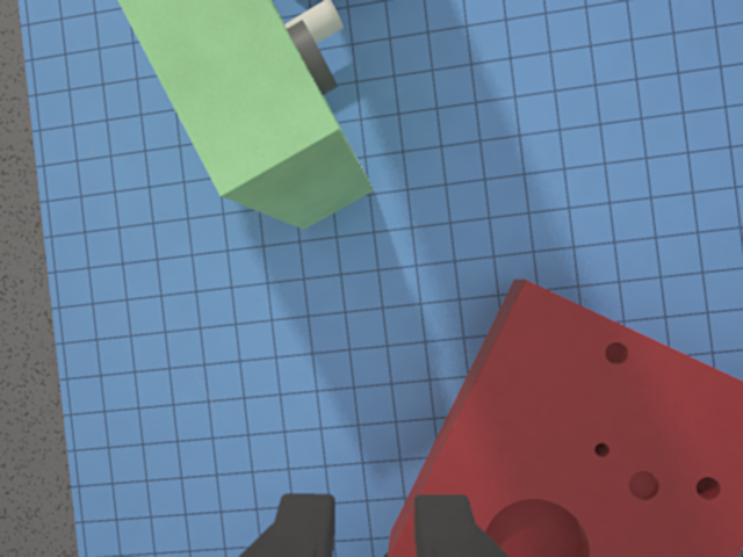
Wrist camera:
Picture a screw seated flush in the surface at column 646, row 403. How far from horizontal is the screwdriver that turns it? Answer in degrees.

90

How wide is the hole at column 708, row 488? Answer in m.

0.010

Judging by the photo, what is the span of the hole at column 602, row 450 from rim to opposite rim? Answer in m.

0.006

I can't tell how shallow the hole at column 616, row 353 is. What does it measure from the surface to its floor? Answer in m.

0.006

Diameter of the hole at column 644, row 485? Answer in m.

0.012

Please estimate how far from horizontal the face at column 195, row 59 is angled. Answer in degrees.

0

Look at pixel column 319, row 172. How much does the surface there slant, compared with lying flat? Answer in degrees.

90

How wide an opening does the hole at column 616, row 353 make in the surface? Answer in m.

0.009

